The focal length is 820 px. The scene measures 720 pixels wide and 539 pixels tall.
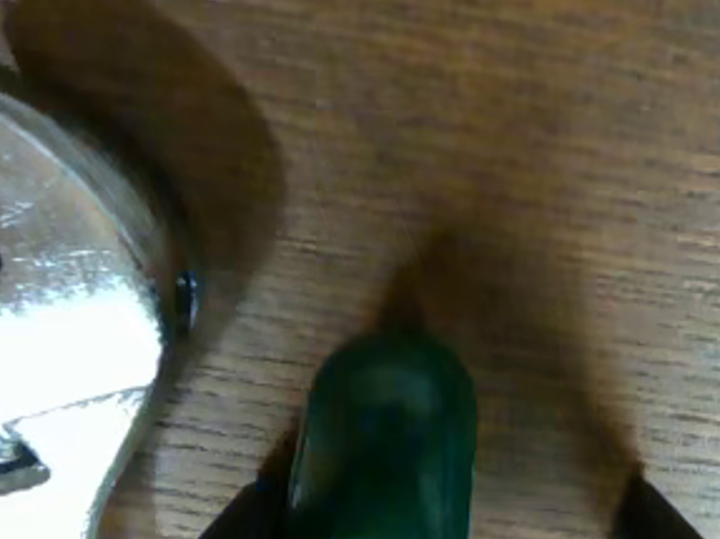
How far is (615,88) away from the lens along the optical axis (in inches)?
2.84

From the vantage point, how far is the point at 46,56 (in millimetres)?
80

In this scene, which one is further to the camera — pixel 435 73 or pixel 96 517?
pixel 96 517

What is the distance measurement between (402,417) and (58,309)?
0.108ft

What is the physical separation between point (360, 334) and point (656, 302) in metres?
0.031

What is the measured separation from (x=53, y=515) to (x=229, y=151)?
0.148ft

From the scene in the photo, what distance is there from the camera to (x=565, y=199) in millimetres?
78

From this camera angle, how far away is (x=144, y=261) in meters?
0.077

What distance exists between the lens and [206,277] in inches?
3.46

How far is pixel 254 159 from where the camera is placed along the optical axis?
0.081m

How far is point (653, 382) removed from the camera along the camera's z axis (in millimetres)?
85

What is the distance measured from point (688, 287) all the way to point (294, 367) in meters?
0.043

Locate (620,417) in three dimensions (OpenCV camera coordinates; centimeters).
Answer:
(2.9, 1.6, 8.8)

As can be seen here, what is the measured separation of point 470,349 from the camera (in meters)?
0.087

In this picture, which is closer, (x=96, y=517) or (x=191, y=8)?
(x=191, y=8)

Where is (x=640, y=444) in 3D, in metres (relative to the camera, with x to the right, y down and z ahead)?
(0.032, 0.020, 0.089)

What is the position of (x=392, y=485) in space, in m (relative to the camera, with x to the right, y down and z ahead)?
(0.003, 0.021, 0.079)

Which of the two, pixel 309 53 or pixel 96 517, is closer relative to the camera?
pixel 309 53

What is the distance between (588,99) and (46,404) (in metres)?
0.059

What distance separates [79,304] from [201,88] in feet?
0.074

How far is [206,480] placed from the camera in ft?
0.330
